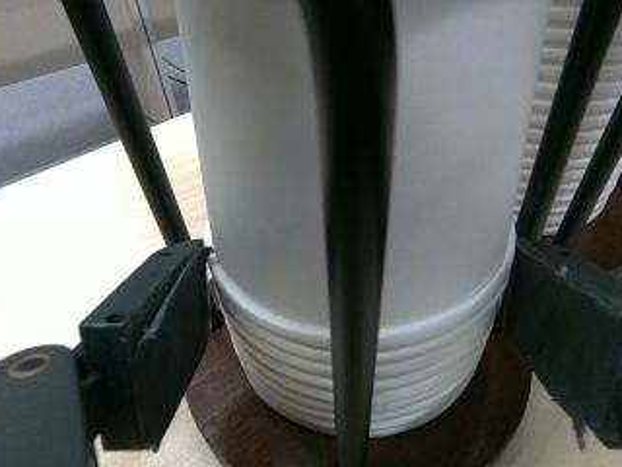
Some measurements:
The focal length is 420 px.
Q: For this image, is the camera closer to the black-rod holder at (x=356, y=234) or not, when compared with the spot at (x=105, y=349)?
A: yep
